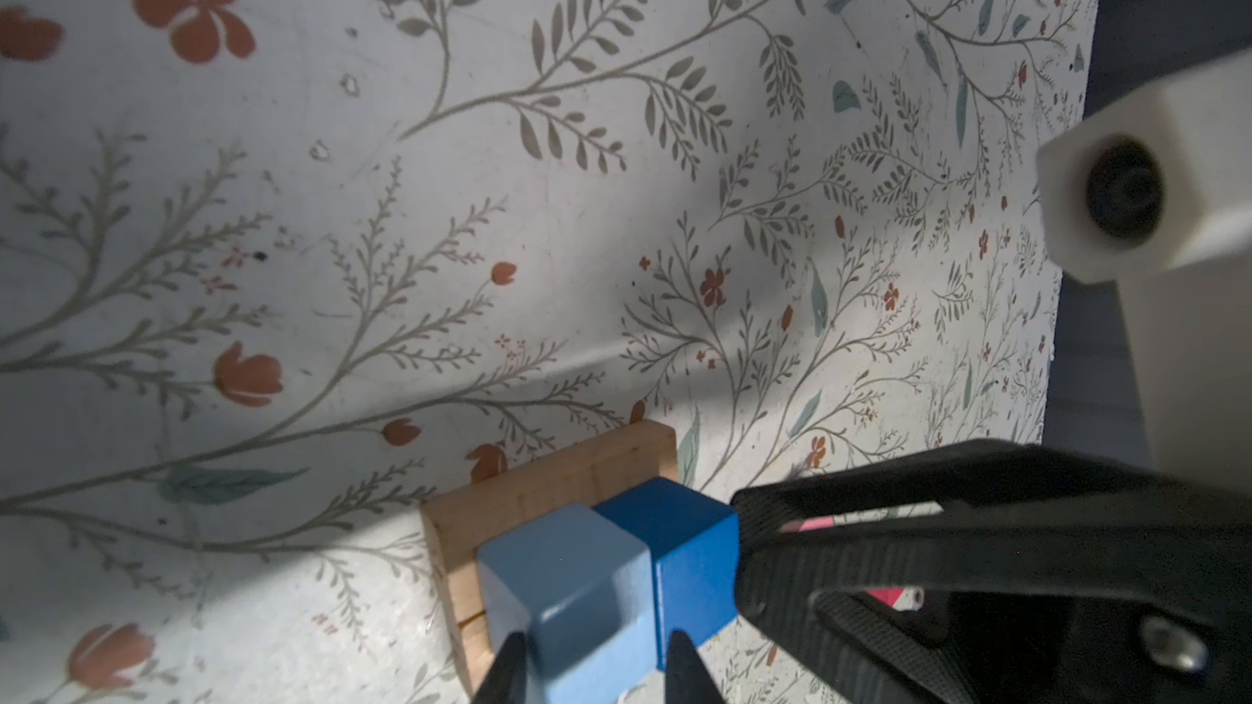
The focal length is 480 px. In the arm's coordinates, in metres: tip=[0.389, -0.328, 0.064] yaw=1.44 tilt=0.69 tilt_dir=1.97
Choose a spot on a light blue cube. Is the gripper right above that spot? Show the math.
Light blue cube: pixel (571, 602)
Where the gripper would land: (583, 655)
Gap right in the picture ≈ -0.003 m
Gap up in the picture ≈ 0.013 m
Picture right, in the arm's axes = (cos(yaw), sin(yaw)) = (cos(1.44), sin(1.44)) = (0.130, 0.991)
Picture up, in the arm's axes = (-sin(yaw), cos(yaw)) = (-0.991, 0.130)
Move = gap right × picture right + gap up × picture up = -0.003 × (0.130, 0.991) + 0.013 × (-0.991, 0.130) = (-0.013, -0.001) m
Goal = tip + move = (0.389, -0.328) + (-0.013, -0.001) = (0.376, -0.329) m
Length of the move = √((-0.013)² + (-0.001)²) = 0.013 m
Lined up (within 0.02 m)? 0.013 < 0.02, so yes
